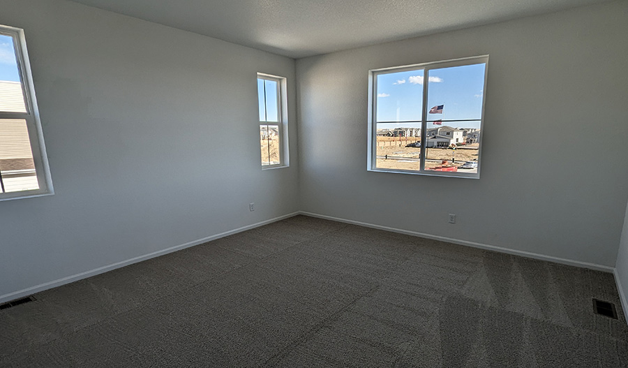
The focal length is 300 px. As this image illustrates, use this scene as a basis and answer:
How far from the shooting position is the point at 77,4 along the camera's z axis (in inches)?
108

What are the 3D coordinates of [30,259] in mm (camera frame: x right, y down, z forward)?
(-2542, 675, 2680)

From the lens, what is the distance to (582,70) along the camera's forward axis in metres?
2.86

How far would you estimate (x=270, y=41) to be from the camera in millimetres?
3896

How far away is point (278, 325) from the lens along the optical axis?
2.22m

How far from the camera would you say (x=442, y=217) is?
12.7ft

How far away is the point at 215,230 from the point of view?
4086 mm

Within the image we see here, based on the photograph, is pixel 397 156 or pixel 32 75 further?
pixel 397 156

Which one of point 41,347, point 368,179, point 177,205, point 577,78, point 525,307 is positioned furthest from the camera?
point 368,179

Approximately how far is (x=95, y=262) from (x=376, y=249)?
3047 mm

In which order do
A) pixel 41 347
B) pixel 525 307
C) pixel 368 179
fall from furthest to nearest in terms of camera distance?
pixel 368 179 > pixel 525 307 > pixel 41 347

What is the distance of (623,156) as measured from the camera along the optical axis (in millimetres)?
2779

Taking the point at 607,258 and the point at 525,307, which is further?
the point at 607,258

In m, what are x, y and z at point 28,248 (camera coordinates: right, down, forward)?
(-2.54, 0.58, 2.67)

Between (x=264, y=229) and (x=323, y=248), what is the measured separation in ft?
3.89

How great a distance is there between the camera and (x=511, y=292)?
2.62 m

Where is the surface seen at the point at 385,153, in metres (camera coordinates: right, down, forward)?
(1.03, -0.44, 4.32)

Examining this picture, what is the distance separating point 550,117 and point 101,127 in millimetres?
4535

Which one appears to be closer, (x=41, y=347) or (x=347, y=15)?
(x=41, y=347)

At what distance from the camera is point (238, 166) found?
14.0 feet

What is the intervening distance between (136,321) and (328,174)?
326 centimetres

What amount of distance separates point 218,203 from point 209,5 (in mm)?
2345

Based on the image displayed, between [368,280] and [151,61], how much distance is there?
326 centimetres
